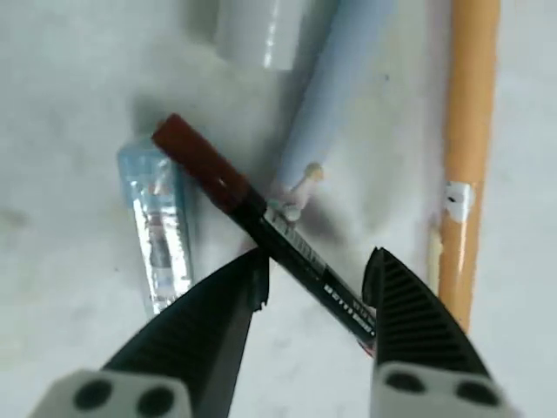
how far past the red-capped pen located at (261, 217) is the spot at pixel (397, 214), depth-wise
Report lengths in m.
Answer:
0.021
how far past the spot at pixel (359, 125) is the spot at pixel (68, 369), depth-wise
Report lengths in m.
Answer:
0.032
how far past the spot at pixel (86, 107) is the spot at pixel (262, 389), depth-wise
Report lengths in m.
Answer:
0.064
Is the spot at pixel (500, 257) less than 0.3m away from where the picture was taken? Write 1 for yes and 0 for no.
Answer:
1
